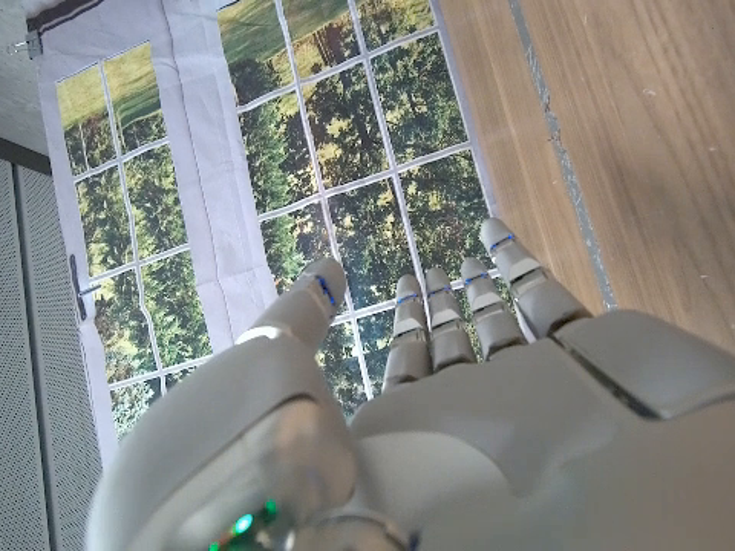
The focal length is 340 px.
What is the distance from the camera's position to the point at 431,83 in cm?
51.7

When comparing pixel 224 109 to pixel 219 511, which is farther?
pixel 224 109

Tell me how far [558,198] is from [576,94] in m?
0.07

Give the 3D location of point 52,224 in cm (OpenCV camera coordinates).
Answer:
(-99.0, -14.8, 123.6)

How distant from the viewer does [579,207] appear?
0.720 feet

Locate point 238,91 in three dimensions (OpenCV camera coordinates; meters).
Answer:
(-0.201, -0.271, 0.585)

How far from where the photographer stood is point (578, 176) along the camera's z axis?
213 millimetres

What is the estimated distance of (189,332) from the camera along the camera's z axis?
52.9cm

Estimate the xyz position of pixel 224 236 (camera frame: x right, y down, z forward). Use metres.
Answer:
(-0.209, -0.053, 0.544)

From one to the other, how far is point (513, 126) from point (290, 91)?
1.288ft

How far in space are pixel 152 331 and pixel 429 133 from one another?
490 millimetres

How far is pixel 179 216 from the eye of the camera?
1.867 ft

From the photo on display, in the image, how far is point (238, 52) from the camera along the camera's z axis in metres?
0.59

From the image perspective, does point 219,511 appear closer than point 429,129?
Yes

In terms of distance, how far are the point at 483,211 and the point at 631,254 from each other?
0.31m

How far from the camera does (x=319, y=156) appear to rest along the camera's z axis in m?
0.54

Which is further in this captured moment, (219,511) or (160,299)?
(160,299)

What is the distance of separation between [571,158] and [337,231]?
0.35m

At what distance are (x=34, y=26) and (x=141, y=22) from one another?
7.67 inches

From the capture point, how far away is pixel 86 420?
113.6 centimetres

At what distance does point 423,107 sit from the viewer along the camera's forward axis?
51.7 centimetres
